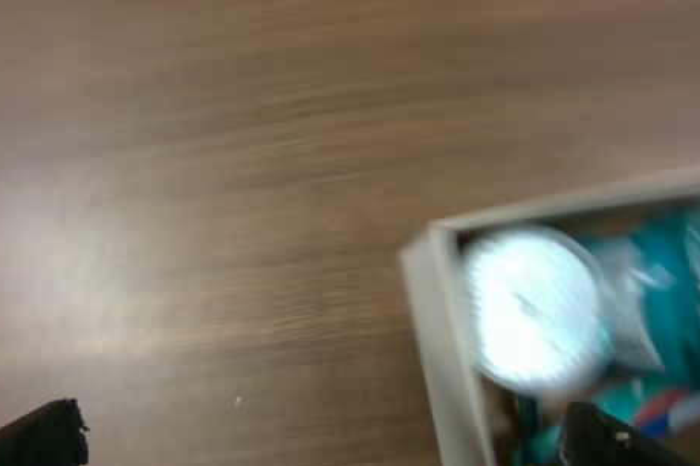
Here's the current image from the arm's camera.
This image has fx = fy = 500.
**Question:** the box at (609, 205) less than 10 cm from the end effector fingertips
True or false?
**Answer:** false

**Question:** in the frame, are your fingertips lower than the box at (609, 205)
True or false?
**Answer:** true

